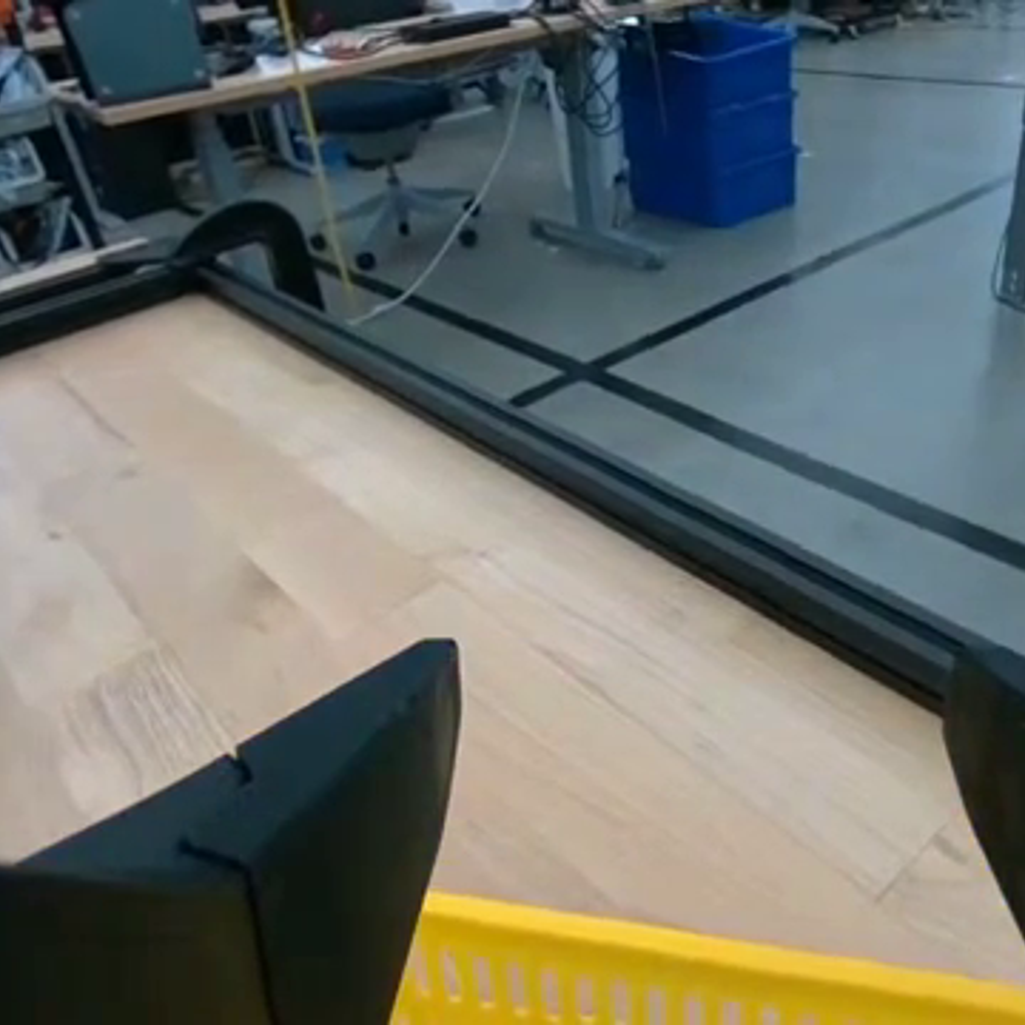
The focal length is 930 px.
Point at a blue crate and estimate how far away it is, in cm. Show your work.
Location: (721, 197)
Edge pixels: (634, 199), (796, 184)
Apparent span = sqrt((796 - 634)^2 + (199 - 184)^2) = 163 px
Real span: about 60.1 cm
Depth = focal length * real span / apparent span = 930 * 60.1 / 163 = 342.9 cm
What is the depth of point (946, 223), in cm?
321.3
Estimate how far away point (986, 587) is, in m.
1.64
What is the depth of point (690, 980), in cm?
16.8
